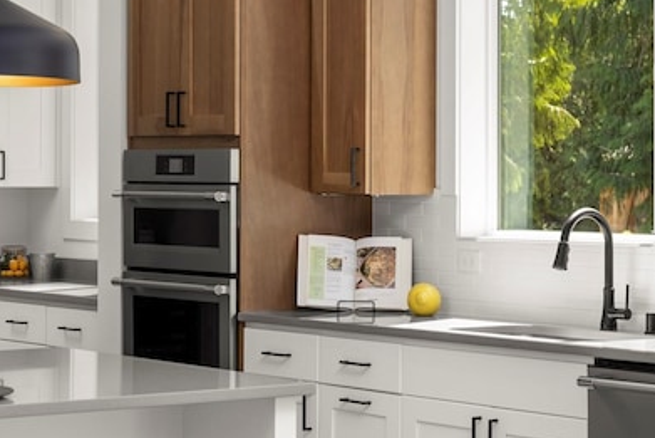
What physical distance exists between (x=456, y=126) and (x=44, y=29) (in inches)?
97.3

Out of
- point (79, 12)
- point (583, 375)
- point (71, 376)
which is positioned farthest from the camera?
point (79, 12)

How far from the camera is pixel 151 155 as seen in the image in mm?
6146

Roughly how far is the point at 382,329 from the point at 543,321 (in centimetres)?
64

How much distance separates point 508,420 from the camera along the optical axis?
498 cm

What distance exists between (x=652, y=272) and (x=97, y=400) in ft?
7.96

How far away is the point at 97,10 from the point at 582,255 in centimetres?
274

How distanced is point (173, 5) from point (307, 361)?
150cm

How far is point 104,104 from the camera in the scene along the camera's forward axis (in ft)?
21.4

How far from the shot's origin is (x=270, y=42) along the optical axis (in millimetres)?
5936

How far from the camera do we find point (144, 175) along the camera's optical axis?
619 centimetres

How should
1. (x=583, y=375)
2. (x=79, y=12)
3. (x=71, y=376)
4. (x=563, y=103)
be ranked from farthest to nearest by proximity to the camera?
(x=79, y=12) → (x=563, y=103) → (x=583, y=375) → (x=71, y=376)

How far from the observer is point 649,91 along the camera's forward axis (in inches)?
216

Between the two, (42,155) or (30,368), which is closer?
(30,368)

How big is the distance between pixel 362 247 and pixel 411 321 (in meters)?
0.56

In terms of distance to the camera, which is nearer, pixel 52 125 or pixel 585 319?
pixel 585 319

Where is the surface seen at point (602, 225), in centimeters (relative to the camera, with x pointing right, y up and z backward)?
(92, -2, -530)

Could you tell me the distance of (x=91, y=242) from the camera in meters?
7.67

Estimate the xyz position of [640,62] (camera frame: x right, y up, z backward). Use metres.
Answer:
(1.09, 0.54, -5.52)

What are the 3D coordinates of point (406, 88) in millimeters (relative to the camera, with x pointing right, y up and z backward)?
(292, 485, -5901)

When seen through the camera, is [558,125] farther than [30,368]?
Yes

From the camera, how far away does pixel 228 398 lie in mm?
3626

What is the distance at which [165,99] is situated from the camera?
617cm
